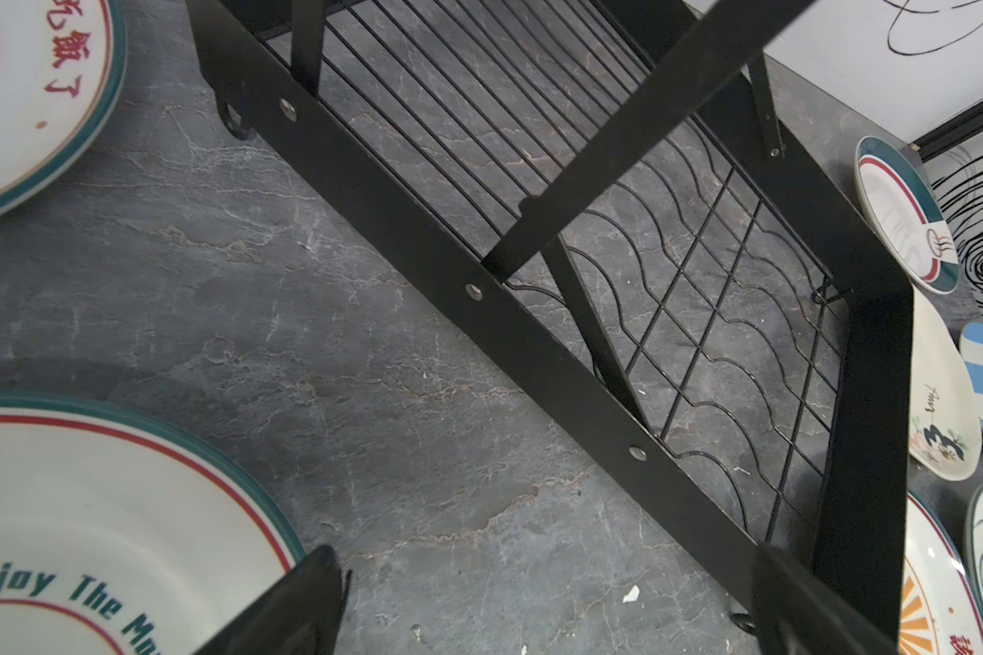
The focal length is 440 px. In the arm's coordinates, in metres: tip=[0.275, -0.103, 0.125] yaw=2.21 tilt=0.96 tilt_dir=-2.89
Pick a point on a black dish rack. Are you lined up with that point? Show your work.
Black dish rack: at (568, 168)
Going straight down, the gripper lands at: (413, 539)
Error right in the image ≈ 0.002 m
Error up in the image ≈ 0.091 m
Image right, in the arm's axes = (cos(yaw), sin(yaw)) = (cos(2.21), sin(2.21)) = (-0.597, 0.803)
Image up, in the arm's axes = (-sin(yaw), cos(yaw)) = (-0.803, -0.597)
Move = error right · image right + error up · image up = 0.002 · (-0.597, 0.803) + 0.091 · (-0.803, -0.597) = (-0.074, -0.053) m
Target = tip + move = (0.275, -0.103) + (-0.074, -0.053) = (0.201, -0.156) m
Distance to move = √((-0.074)² + (-0.053)²) = 0.091 m
Lined up (within 0.02 m)? 0.091 ≥ 0.02, so no
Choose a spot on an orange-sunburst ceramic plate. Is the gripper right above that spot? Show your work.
Orange-sunburst ceramic plate: at (942, 641)
Going straight down, the gripper lands at: (413, 539)
Error right in the image ≈ 0.392 m
Error up in the image ≈ -0.077 m
Image right, in the arm's axes = (cos(yaw), sin(yaw)) = (cos(2.21), sin(2.21)) = (-0.597, 0.803)
Image up, in the arm's axes = (-sin(yaw), cos(yaw)) = (-0.803, -0.597)
Move = error right · image right + error up · image up = 0.392 · (-0.597, 0.803) + (-0.077) · (-0.803, -0.597) = (-0.172, 0.361) m
Target = tip + move = (0.275, -0.103) + (-0.172, 0.361) = (0.103, 0.258) m
Distance to move = √((-0.172)² + 0.361²) = 0.400 m
Lined up (within 0.02 m)? 0.400 ≥ 0.02, so no
